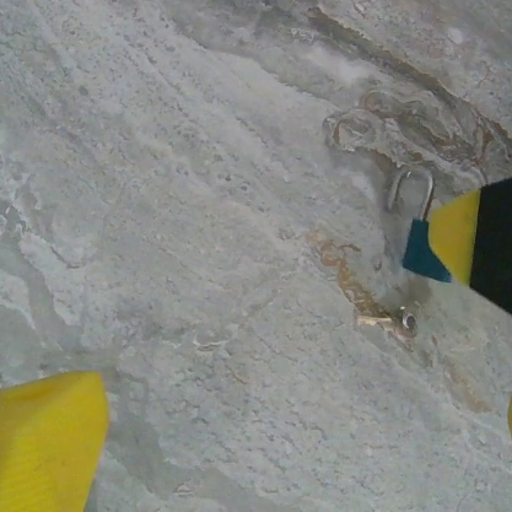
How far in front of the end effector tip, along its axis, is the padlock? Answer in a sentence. Only counting the approach direction, the padlock is forward of the fingertip plane by 12.6 centimetres.
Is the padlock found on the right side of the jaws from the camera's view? yes
